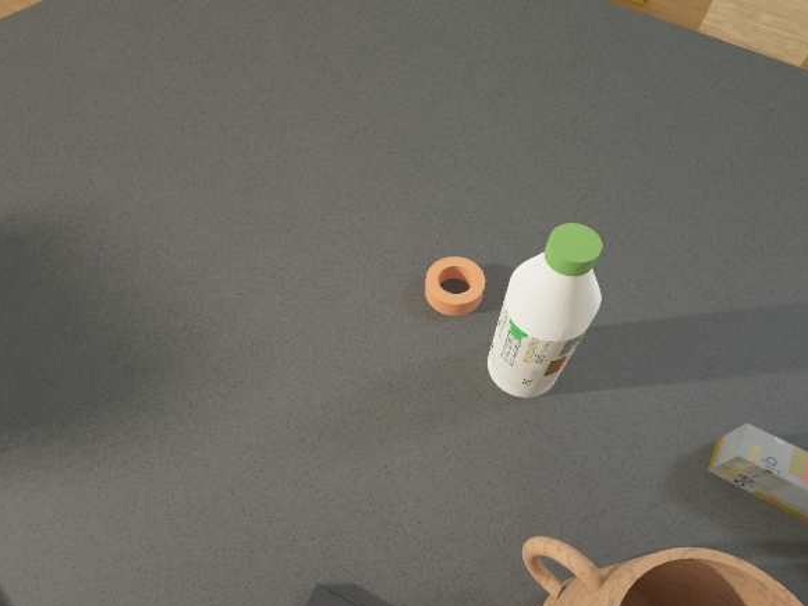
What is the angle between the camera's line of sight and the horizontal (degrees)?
56
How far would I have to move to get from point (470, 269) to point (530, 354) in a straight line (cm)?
13
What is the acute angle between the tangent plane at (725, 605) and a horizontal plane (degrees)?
89
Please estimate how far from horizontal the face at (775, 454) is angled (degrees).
0
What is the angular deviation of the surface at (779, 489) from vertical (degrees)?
0
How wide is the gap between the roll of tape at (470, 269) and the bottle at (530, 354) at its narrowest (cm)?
4
